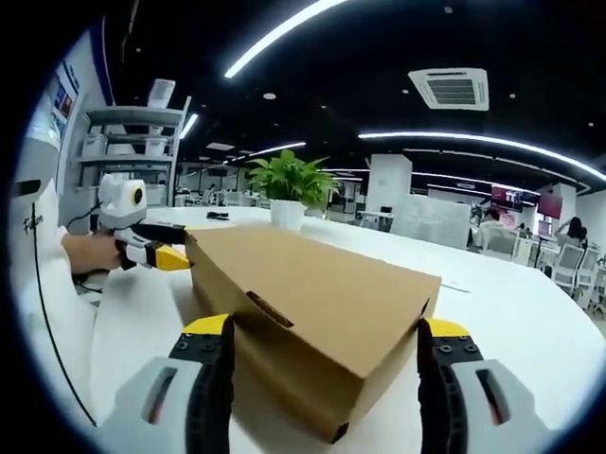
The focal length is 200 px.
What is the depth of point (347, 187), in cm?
508.1
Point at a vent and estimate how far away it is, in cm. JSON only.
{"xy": [459, 87], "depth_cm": 139.0}
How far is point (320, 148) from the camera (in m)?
4.930
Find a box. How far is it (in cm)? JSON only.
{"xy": [327, 316], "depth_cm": 9.4}
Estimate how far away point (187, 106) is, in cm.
152.2
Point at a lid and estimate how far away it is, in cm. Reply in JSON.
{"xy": [350, 303], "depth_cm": 10.8}
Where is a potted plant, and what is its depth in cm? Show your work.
Position in the image: (291, 182)
Endpoints: (267, 197), (332, 175)
Span in pixels = √((332 − 267)² + (197 − 175)²) = 69 px
True span ≈ 28.1 cm
Distance from the camera = focal length × true span ÷ span in pixels = 200 × 28.1 ÷ 69 = 81.4 cm
